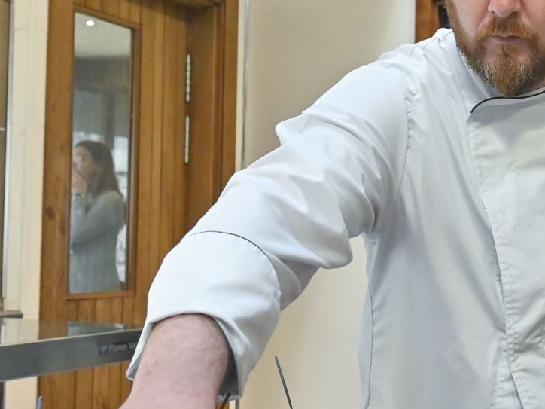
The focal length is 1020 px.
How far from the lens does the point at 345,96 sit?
1.46 meters

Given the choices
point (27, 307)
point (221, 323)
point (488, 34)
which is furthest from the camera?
point (27, 307)

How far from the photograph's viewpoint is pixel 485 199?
1466 millimetres

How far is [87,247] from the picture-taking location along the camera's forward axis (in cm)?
373

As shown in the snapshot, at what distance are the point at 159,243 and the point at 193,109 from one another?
59 centimetres

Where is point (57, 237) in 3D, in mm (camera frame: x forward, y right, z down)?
(3400, -678, 109)

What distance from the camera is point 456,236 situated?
148 cm

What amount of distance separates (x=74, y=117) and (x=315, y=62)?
1096mm

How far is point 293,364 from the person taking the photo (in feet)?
14.1

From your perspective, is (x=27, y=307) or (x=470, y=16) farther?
(x=27, y=307)

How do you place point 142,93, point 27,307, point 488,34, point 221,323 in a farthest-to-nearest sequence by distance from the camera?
1. point 142,93
2. point 27,307
3. point 488,34
4. point 221,323

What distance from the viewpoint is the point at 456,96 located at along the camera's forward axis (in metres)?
1.52

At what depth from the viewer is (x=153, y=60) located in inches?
163

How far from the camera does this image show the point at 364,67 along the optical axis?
1512 mm

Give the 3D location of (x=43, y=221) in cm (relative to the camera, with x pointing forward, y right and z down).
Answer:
(334, -71, 6)

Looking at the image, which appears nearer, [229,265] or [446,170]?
[229,265]

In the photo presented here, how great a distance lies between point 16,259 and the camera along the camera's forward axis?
3.25 m

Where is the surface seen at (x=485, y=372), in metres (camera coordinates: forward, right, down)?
(1.45, 0.31, 0.24)

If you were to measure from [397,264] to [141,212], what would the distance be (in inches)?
103

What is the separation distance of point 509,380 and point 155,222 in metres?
2.82

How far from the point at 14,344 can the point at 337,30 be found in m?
2.36

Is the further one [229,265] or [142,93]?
[142,93]

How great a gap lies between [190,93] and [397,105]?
9.57ft
